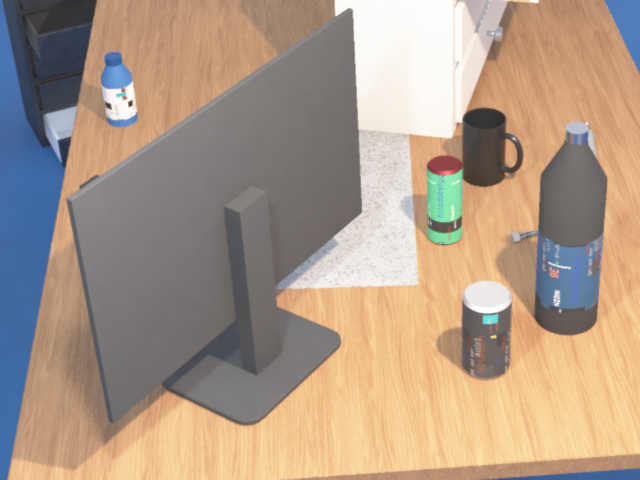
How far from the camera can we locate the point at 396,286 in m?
2.076

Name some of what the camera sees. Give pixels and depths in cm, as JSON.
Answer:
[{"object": "can", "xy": [486, 329], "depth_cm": 184.5}]

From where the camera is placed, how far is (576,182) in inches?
71.90

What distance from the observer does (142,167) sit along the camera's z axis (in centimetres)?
161.5

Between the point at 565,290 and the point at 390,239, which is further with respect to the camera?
the point at 390,239

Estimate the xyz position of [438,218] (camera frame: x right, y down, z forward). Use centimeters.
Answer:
(17.9, -3.2, 212.2)

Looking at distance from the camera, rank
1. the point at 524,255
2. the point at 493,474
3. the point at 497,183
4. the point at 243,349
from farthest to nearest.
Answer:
the point at 497,183 > the point at 524,255 > the point at 243,349 > the point at 493,474

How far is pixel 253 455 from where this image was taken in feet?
5.921

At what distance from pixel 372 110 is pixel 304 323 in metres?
0.546

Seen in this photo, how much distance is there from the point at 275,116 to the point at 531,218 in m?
0.567

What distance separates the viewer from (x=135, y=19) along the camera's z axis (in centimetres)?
283.6

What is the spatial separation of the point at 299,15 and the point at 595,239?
1.111m

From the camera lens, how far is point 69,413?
188.9cm

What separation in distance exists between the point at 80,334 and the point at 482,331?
58.5 centimetres

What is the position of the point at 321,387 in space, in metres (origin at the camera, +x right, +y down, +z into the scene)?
(0.002, 0.199, 1.904)

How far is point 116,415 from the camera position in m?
1.725

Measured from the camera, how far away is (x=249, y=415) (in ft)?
6.075

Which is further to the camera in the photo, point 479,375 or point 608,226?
point 608,226
